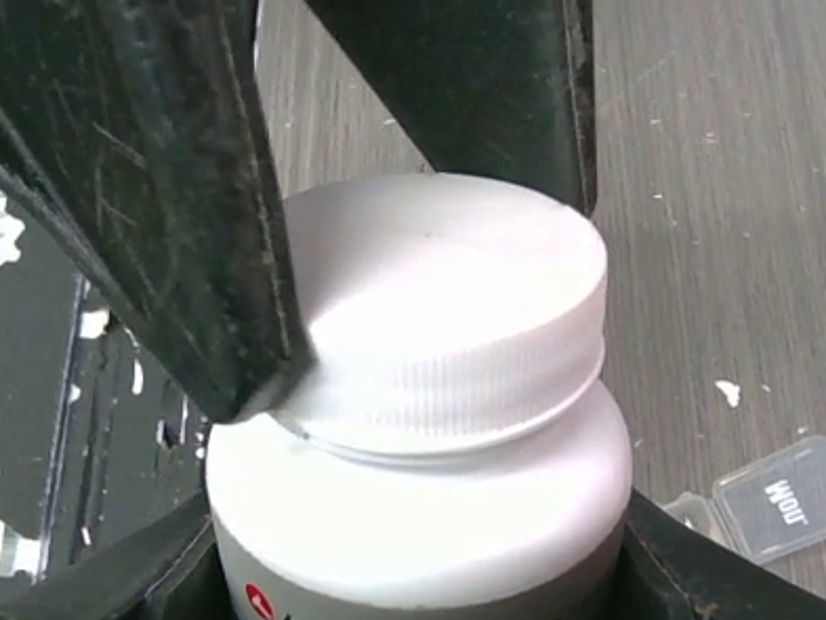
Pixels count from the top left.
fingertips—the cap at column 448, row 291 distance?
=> I estimate 7.3cm.
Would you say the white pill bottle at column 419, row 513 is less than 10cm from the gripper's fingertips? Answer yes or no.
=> yes
